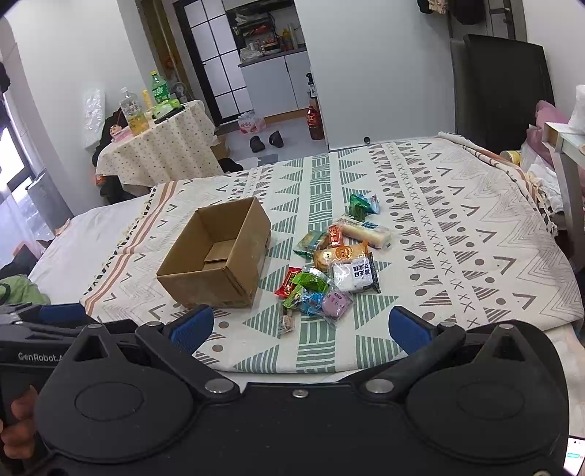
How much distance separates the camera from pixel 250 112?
2795mm

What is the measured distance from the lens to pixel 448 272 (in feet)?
1.298

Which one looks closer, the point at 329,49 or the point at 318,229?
the point at 318,229

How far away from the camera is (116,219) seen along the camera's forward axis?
0.940 meters

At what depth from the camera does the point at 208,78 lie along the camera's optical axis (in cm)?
292.3

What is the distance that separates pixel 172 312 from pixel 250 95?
2.772m

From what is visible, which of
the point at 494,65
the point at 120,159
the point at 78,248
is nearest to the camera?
the point at 494,65

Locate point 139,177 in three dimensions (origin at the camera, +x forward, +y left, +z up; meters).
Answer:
(1.027, 0.708, 0.277)

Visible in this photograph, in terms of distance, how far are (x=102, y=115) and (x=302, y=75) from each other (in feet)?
6.393

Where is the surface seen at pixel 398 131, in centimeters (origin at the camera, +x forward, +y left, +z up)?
(166.2, -66.7, 73.9)

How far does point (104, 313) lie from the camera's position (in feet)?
1.689

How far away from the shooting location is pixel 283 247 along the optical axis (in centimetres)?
55.5

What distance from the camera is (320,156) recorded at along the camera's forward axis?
84.6 cm

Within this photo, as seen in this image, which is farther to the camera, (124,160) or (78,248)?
(124,160)

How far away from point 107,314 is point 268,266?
41.9 cm

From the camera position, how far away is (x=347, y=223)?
20.58 inches

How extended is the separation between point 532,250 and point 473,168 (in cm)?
28.3

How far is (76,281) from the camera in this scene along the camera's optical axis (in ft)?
2.197

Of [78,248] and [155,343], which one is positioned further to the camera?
[78,248]

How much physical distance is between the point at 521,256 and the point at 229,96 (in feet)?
11.701

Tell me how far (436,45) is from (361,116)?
0.727 metres

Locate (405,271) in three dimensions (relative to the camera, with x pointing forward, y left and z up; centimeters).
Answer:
(42.4, -17.2, -5.1)

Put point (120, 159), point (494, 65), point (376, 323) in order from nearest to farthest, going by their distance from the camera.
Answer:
point (376, 323), point (494, 65), point (120, 159)
